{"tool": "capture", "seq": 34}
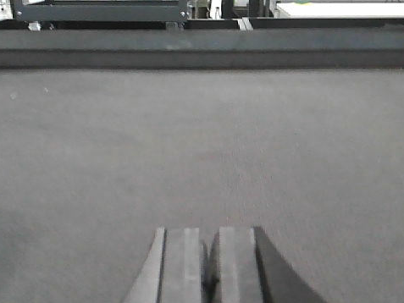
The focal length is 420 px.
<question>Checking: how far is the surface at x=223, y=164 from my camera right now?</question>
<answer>The depth is 525mm.</answer>
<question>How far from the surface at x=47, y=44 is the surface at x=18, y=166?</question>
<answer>Looks like 495mm.</answer>
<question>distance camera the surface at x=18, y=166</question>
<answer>It's about 527mm away.</answer>
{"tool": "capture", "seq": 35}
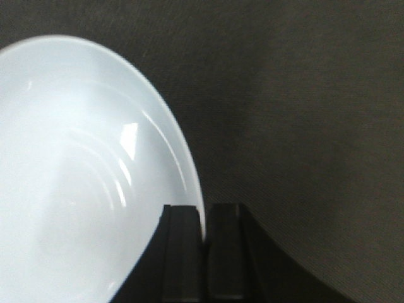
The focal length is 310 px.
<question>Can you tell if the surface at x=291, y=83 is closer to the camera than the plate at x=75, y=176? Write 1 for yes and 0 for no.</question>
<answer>0</answer>
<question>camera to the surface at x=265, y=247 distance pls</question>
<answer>Its depth is about 85mm.</answer>
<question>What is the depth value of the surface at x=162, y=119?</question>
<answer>Looks like 152mm.</answer>
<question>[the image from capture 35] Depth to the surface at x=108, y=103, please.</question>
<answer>It's about 157mm away.</answer>
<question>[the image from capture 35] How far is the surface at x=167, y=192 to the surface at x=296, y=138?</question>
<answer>It comes to 109mm.</answer>
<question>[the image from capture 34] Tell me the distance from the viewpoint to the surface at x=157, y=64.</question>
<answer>Estimated at 955mm.</answer>
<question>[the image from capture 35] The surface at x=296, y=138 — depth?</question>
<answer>Looks like 215mm.</answer>
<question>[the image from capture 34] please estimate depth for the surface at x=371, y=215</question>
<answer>It's about 417mm away.</answer>
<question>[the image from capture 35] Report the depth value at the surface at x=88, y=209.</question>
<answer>Its depth is about 158mm.</answer>
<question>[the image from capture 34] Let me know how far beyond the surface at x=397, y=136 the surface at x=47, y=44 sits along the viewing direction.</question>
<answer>It's 335mm deeper.</answer>
